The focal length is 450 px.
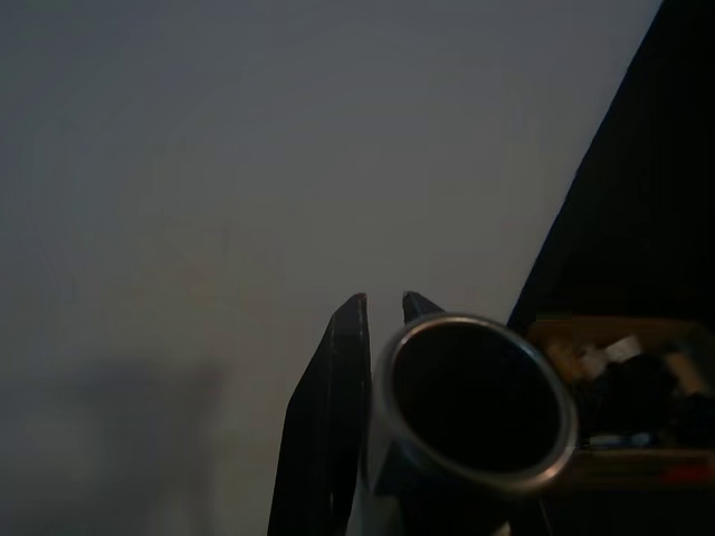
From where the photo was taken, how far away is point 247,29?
20.6cm

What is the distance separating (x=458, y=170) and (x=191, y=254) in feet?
0.580

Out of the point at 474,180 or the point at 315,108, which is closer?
the point at 315,108

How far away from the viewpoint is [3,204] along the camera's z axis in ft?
0.730

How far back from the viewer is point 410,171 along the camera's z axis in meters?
0.284

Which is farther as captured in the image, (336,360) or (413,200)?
(413,200)

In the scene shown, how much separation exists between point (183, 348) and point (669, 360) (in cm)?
99.9

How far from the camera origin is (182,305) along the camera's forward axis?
0.976 feet

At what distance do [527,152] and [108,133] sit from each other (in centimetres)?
24.2

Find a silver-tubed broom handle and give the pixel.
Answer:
(475, 402)

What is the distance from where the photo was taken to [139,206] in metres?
0.244

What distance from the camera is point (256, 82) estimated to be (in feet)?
0.735

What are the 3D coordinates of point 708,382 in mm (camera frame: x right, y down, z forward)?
(747, 239, 937)

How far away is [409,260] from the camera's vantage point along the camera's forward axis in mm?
331

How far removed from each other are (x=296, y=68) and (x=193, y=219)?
10.3 centimetres

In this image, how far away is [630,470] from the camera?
84.1cm

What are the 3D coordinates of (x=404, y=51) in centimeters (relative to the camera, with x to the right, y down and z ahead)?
(2.5, -11.5, 23.4)

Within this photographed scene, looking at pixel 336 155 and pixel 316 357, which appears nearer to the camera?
pixel 316 357
